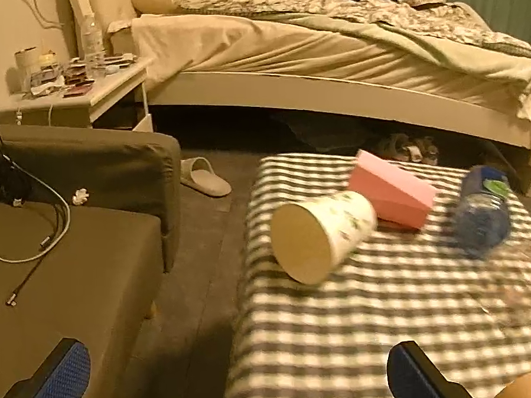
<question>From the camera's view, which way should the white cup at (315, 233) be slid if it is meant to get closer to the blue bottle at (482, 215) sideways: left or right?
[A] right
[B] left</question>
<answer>A</answer>
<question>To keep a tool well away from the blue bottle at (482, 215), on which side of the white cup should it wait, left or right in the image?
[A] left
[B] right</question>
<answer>A</answer>
